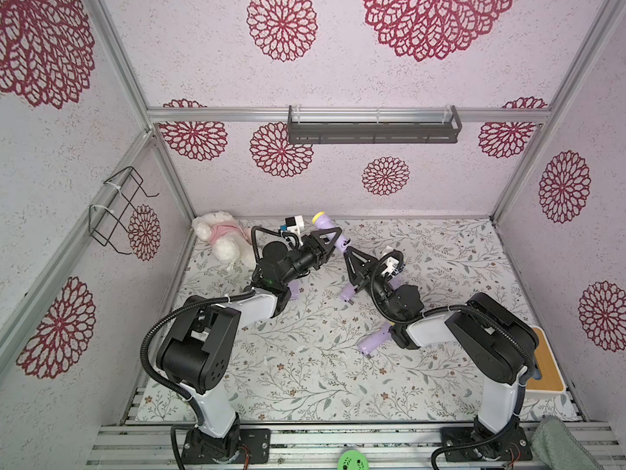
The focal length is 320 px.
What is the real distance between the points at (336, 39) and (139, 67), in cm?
52.7
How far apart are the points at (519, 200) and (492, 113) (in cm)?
37.0
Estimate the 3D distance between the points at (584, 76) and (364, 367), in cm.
96.9
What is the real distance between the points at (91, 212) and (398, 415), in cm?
87.2
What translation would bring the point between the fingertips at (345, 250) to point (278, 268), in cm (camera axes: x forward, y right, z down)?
-12.0, -15.2, 3.9
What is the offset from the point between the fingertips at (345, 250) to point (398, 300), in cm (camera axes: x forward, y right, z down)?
-12.7, 10.7, 10.9
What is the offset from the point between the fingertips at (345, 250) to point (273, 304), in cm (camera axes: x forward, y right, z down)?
-13.4, -16.0, 11.6
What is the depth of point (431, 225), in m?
1.22
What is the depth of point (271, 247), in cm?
70.7
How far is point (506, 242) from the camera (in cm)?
122.8
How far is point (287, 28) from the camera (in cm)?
79.0
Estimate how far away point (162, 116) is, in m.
0.93
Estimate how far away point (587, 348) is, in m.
0.85
